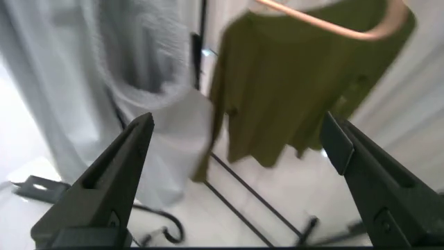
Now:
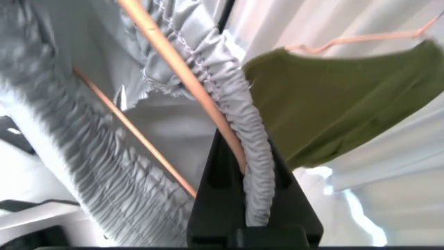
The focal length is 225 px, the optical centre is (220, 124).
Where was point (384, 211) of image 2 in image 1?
[433, 169]
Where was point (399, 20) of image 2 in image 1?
out of view
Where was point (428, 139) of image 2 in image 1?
out of view
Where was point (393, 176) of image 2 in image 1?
[426, 130]
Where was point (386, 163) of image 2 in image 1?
[414, 119]
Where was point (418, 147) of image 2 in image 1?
[439, 92]
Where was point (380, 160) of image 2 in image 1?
[406, 118]
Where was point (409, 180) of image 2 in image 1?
out of view
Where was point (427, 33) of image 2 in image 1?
out of view
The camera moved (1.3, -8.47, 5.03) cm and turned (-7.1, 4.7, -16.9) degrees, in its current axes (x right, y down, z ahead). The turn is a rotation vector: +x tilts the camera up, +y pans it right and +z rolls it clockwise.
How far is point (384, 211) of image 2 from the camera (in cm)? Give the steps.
In image 1: (433, 169)
Lens distortion: too large to triangulate
Depth ≈ 112.7 cm
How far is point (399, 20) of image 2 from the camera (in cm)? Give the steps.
In image 1: out of view, so can't triangulate
Depth ≈ 81.8 cm
